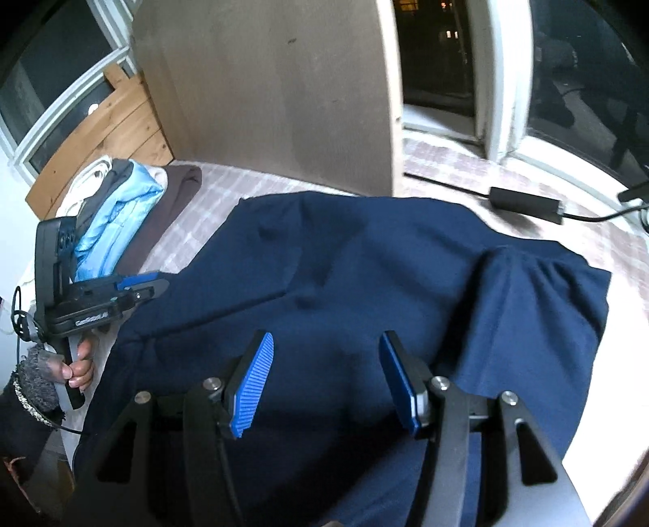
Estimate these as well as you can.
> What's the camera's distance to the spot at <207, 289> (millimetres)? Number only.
199
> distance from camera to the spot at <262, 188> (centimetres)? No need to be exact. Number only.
31
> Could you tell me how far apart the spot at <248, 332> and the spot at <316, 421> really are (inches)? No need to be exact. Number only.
3
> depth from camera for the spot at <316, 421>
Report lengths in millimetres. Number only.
124
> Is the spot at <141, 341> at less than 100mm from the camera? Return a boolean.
false
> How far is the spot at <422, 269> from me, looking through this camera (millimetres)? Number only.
161
